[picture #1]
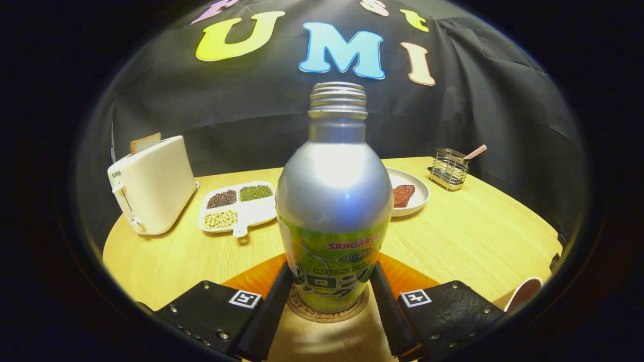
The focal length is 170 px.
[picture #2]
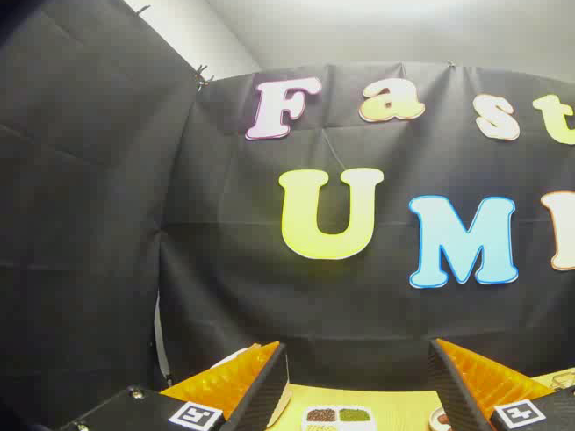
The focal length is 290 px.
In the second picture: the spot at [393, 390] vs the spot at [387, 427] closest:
The spot at [387, 427]
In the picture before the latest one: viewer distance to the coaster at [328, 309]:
0.112 meters
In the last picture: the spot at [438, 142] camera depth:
0.793 meters
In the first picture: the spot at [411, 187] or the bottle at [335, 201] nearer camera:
The bottle at [335, 201]
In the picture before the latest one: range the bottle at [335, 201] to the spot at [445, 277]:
0.205 meters
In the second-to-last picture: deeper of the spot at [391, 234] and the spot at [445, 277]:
The spot at [391, 234]
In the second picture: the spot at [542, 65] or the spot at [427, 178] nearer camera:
The spot at [427, 178]
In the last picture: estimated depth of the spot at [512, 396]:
0.061 meters
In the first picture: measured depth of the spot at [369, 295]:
0.138 meters
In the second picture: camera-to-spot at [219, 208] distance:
0.923 meters
